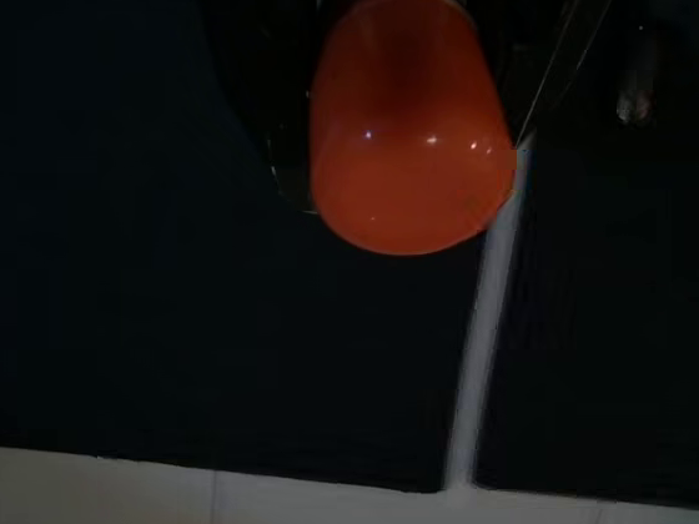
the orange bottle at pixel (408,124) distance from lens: 6.2 centimeters.
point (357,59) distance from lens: 6.7 centimeters.
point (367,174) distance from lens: 6.4 centimeters.
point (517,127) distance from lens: 7.7 centimeters.
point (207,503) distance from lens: 54.6 centimeters.
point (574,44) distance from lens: 6.7 centimeters.
